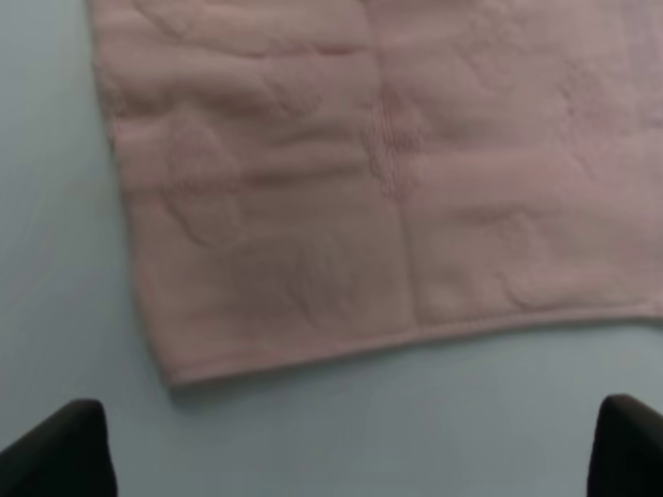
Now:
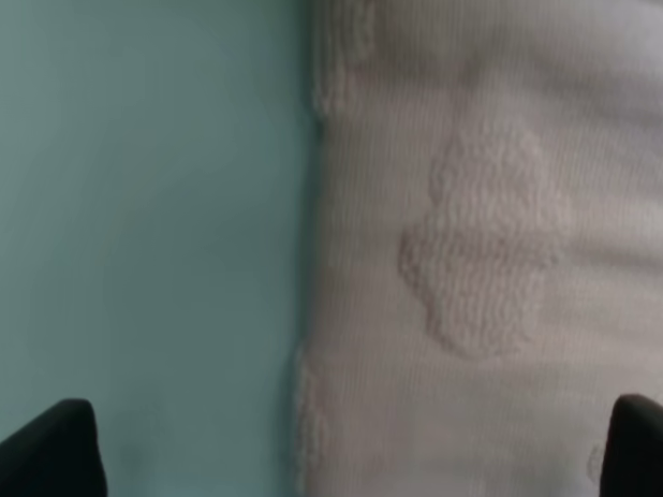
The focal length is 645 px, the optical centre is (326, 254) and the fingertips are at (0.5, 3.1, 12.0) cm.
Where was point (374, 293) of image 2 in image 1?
[155, 222]
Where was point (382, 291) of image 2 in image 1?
[158, 220]
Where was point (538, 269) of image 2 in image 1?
[230, 194]
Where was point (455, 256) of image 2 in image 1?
[188, 194]
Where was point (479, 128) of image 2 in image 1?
[182, 130]
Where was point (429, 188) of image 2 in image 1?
[165, 161]
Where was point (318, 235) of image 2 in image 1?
[122, 200]
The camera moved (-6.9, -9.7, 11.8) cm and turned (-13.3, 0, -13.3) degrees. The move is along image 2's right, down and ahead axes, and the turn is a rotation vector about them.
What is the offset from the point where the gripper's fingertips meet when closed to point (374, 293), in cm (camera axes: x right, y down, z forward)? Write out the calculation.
Same point in image 1: (155, 222)
Lens distortion: small
With the camera's turn undone = (155, 222) rotated by (13.3, 0, 13.3) degrees = (177, 27)
Disparity in y = 27 - 293 = -266 px
Pixels from centre = 27 - 254 = -227 px
Depth = (focal length * move down - pixels from centre * move ahead) / disparity = (645 * (-9.7) - (-227) * 11.8) / (-266) = (-6256.5 - (-2678.6)) / (-266) = -3577.9 / (-266) = 13.5 cm
Right of the camera = (x - centre x) * depth / focal length = (374 - 326) * 13.5 / 645 = 1.0 cm
Down from the camera = (y - centre y) * depth / focal length = (293 - 254) * 13.5 / 645 = 0.8 cm
From the fingertips = (right, down, depth) - fingertips = (1.0, 0.8, 13.5) - (0.5, 3.1, 12.0) = (0.5, -2.3, 1.5) cm
Would the fingertips close on that exact spot? no
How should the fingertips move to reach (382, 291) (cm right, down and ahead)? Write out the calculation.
Same point in image 1: (158, 220)
Lens distortion: small
With the camera's turn undone = (158, 220) rotated by (13.3, 0, 13.3) degrees = (181, 26)
Disparity in y = 26 - 291 = -265 px
Pixels from centre = 26 - 254 = -228 px
Depth = (focal length * move down - pixels from centre * move ahead) / disparity = (645 * (-9.7) - (-228) * 11.8) / (-265) = (-6256.5 - (-2690.4)) / (-265) = -3566.1 / (-265) = 13.5 cm
Right of the camera = (x - centre x) * depth / focal length = (382 - 326) * 13.5 / 645 = 1.2 cm
Down from the camera = (y - centre y) * depth / focal length = (291 - 254) * 13.5 / 645 = 0.8 cm
From the fingertips = (right, down, depth) - fingertips = (1.2, 0.8, 13.5) - (0.5, 3.1, 12.0) = (0.7, -2.3, 1.5) cm
Would the fingertips close on that exact spot? no
